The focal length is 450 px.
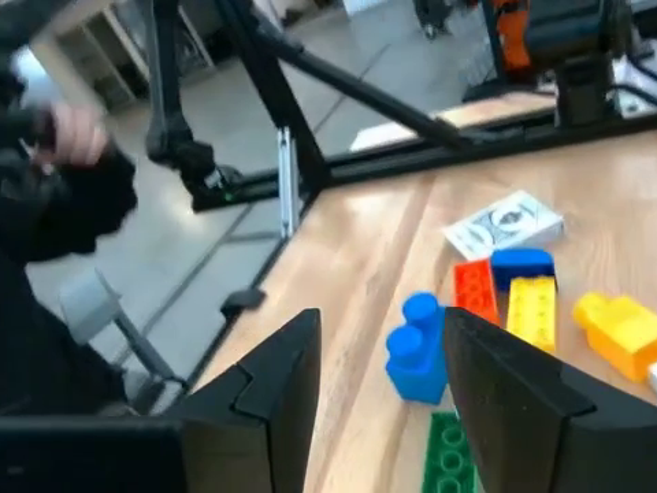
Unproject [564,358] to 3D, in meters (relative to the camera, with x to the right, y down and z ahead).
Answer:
(0.165, 0.078, 0.303)

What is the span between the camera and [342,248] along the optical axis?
531 mm

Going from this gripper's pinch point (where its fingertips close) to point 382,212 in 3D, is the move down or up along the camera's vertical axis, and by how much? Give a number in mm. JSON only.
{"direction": "up", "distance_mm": 61}

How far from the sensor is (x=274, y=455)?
62mm

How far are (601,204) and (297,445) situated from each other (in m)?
0.424

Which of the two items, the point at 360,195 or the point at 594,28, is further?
the point at 360,195

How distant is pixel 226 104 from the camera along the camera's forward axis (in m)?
4.482

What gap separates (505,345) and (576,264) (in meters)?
0.330

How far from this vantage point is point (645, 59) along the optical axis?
0.514 metres

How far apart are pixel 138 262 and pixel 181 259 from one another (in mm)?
442

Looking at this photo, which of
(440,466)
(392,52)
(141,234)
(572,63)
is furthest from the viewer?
(392,52)

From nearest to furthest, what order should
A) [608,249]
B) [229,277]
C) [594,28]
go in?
[608,249]
[594,28]
[229,277]

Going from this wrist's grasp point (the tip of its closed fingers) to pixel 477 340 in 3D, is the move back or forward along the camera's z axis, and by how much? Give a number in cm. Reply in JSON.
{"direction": "back", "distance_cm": 2.5}

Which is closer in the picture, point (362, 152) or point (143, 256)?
point (362, 152)

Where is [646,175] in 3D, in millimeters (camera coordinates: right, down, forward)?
(300, -66, 408)

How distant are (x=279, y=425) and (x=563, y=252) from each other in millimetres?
379

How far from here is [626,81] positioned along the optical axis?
0.465m

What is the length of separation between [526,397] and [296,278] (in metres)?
0.462

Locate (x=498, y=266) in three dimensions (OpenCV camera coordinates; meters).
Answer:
(0.138, 0.016, 0.355)

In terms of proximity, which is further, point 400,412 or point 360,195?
point 360,195

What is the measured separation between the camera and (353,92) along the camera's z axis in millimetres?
553

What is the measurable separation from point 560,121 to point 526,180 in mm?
86

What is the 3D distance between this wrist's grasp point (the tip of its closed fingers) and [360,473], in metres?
0.237

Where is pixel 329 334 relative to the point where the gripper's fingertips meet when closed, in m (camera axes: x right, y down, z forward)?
(-0.012, 0.065, 0.315)

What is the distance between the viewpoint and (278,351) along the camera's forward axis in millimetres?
80

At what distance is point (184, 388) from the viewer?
45.3 cm

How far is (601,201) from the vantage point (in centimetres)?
40.6
